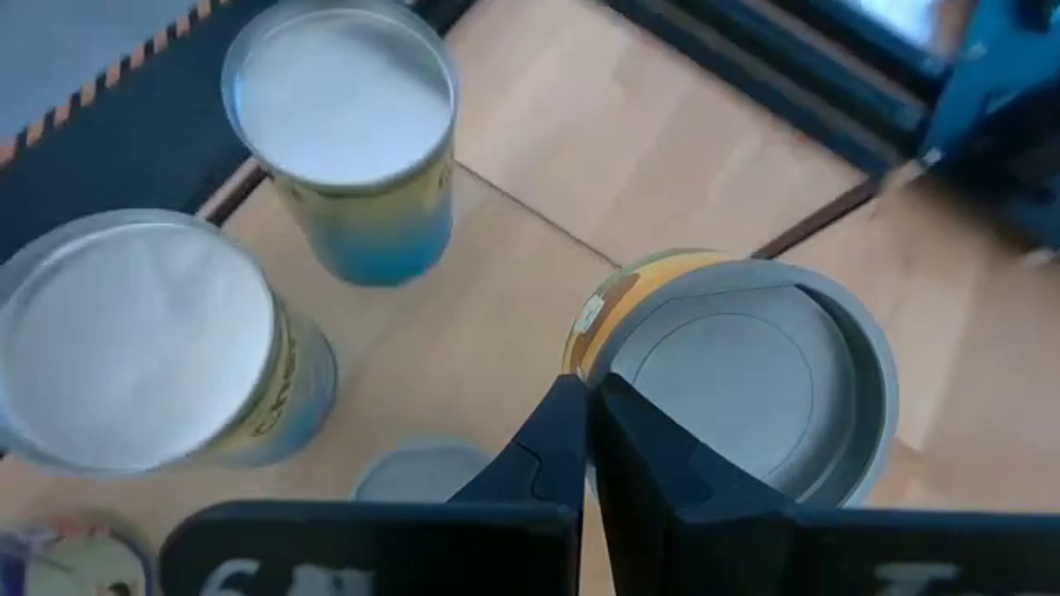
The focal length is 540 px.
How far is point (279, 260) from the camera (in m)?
0.242
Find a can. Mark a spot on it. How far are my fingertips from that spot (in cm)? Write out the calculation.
Where the fingertips would meet: at (584, 397), depth ~ 11.0 cm
Can: at (337, 73), depth ~ 16.4 cm
Ahead = object depth - fingertip depth = 16.4 - 11.0 = 5.4 cm
Right of the fingertips ~ -7.1 cm
Down from the fingertips ~ -9.0 cm
Total distance = sqrt(ahead**2 + right**2 + down**2) = sqrt(5.4**2 + (-7.1)**2 + (-9.0)**2) = 12.7 cm
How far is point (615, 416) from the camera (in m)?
0.084
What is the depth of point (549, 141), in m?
0.331
